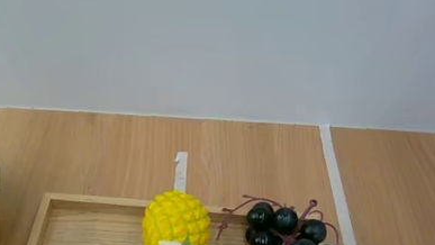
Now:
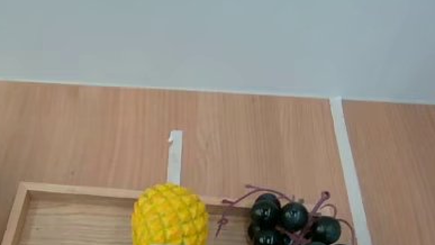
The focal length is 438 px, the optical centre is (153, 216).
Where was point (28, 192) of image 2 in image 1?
[51, 201]
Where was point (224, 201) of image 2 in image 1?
[224, 209]
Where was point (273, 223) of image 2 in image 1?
[267, 225]
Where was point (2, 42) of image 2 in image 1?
[31, 74]
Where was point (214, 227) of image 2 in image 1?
[215, 233]
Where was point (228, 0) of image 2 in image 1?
[227, 40]
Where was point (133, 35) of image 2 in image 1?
[145, 69]
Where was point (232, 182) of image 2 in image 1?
[231, 196]
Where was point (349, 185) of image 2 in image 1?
[336, 200]
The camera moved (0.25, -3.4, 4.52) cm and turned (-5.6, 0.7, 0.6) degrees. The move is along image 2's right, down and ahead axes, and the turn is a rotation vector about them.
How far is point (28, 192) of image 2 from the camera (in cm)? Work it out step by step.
Same point in image 1: (51, 201)
Lens distortion: small
With the camera's turn undone = (51, 201) rotated by (5.6, -0.7, -0.6) degrees = (44, 159)
Disparity in y = 159 - 192 = -33 px
Pixels from centre = 159 - 216 = -57 px
Depth = (focal length × move down - pixels from centre × move ahead) / disparity = (438 × (-3.4) - (-57) × 4.52) / (-33) = (-1489.2 - (-257.64)) / (-33) = -1231.56 / (-33) = 37.3 cm
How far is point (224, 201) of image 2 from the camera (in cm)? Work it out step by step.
Same point in image 1: (224, 209)
Lens distortion: small
With the camera's turn undone = (224, 209) rotated by (5.6, -0.7, -0.6) degrees = (219, 165)
Disparity in y = 165 - 201 = -36 px
Pixels from centre = 165 - 216 = -51 px
Depth = (focal length × move down - pixels from centre × move ahead) / disparity = (438 × (-3.4) - (-51) × 4.52) / (-36) = (-1489.2 - (-230.52)) / (-36) = -1258.68 / (-36) = 35.0 cm
